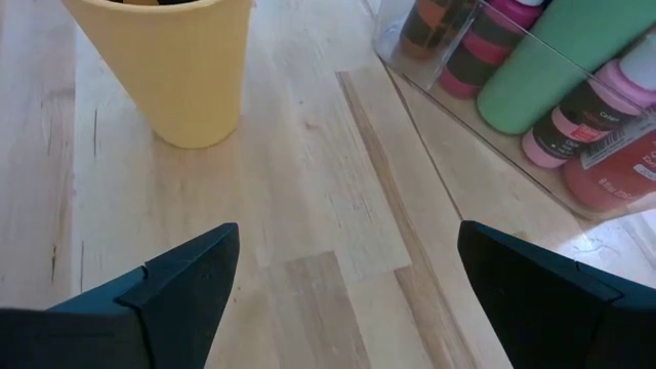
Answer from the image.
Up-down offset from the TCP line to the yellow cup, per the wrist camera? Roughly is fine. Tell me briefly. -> About 6 centimetres up.
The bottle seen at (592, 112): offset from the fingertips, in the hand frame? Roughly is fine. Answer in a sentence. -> It needs 15 centimetres right, 3 centimetres up and 11 centimetres forward.
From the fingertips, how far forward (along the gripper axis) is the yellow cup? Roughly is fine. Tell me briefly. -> 4 centimetres more.
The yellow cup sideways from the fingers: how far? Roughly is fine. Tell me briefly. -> From here, 7 centimetres left.
